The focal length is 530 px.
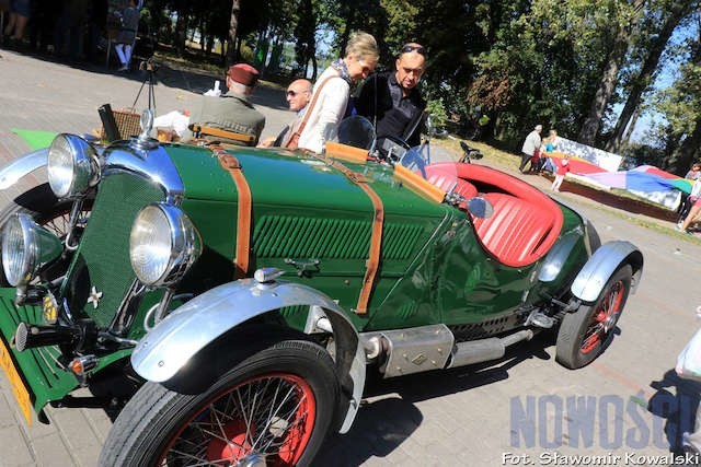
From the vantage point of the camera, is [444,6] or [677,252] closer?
[677,252]

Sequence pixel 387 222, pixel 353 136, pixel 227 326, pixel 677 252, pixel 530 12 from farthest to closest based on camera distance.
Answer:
pixel 530 12 → pixel 677 252 → pixel 353 136 → pixel 387 222 → pixel 227 326

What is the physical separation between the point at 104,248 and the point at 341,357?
1.13 m

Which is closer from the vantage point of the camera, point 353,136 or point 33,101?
point 353,136

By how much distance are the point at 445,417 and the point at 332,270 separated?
1.27 m

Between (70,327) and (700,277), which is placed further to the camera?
(700,277)

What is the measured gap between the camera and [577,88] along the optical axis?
82.9 ft

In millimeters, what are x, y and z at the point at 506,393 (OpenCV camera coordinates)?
(1055, 1081, 3561)

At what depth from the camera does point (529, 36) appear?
21969 millimetres

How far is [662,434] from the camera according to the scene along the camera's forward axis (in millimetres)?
3496

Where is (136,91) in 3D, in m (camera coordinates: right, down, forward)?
(-4.83, -3.21, 11.88)

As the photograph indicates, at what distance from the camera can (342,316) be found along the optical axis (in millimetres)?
2135

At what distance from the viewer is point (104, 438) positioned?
242 centimetres

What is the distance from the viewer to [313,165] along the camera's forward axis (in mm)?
2734

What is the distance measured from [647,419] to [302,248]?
287 centimetres

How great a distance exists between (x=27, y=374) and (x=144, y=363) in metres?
0.70

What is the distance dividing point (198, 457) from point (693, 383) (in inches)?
167

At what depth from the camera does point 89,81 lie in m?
11.7

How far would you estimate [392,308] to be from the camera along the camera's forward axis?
283cm

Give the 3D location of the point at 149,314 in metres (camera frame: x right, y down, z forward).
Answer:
(-0.78, 0.32, 2.05)

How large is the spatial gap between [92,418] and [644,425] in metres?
3.41

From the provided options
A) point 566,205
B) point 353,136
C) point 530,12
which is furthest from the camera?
point 530,12

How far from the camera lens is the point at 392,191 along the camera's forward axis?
279cm
